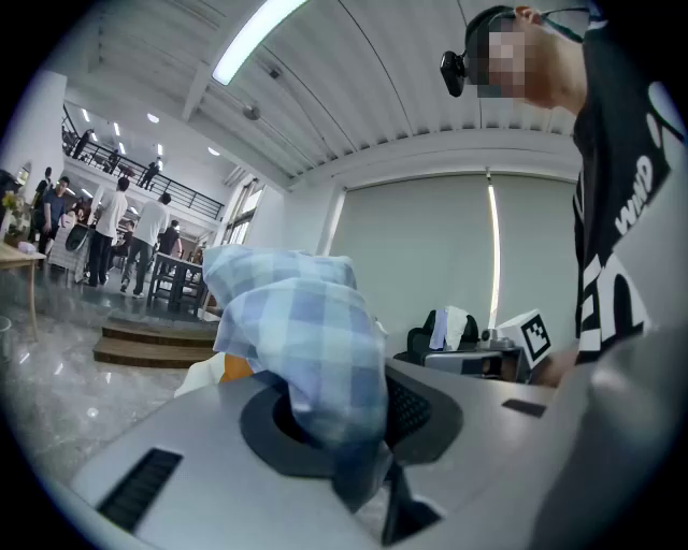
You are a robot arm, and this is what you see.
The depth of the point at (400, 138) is 1.48 metres.
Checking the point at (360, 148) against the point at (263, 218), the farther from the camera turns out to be the point at (263, 218).
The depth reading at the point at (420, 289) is 1.36 metres.
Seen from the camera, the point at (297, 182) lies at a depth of 2.43 metres.
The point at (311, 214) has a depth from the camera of 2.15 metres.
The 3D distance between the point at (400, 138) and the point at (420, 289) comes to 1.72 metres.
